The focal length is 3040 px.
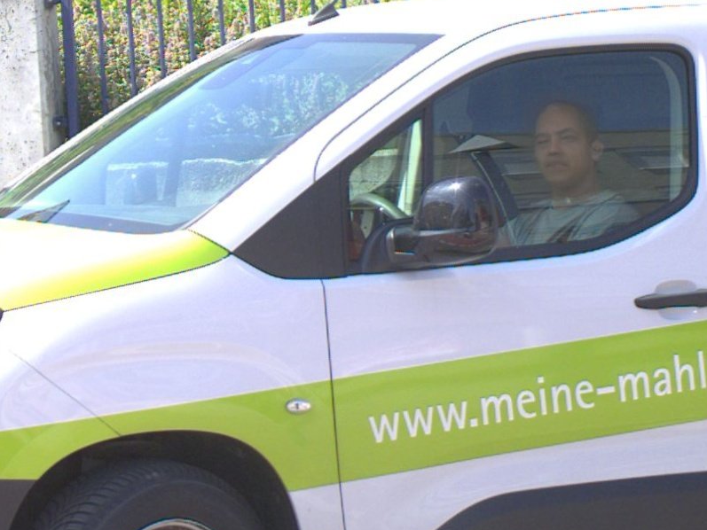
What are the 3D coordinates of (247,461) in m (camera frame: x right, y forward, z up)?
(-0.25, 7.14, -0.46)

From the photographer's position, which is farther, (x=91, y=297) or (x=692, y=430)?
(x=692, y=430)

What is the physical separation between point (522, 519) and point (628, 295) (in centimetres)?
60

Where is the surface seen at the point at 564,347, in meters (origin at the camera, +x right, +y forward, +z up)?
(0.50, 7.32, -0.20)

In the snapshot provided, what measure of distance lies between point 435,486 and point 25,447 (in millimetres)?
1015

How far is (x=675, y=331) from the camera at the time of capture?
292 inches

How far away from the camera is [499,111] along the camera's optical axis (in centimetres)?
736

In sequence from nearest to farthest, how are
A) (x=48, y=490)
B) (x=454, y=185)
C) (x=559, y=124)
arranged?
(x=48, y=490) → (x=454, y=185) → (x=559, y=124)

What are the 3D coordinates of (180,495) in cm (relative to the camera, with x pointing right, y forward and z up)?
(-40, 698, -53)

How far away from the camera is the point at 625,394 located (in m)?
7.36

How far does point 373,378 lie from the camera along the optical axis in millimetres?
7132

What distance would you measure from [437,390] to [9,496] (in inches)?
42.0

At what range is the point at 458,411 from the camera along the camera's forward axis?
284 inches

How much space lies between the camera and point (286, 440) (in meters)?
7.03

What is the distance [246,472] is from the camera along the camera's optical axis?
23.2 feet

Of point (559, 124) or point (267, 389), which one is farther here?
point (559, 124)

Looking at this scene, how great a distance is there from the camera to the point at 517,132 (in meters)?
7.35

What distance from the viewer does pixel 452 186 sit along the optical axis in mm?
7385

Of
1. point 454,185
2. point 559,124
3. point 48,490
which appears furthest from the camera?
point 559,124

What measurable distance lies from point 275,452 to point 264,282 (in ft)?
1.42

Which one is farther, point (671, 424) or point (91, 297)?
point (671, 424)

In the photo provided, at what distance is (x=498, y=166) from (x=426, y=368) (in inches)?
21.3

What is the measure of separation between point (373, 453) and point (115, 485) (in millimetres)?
634
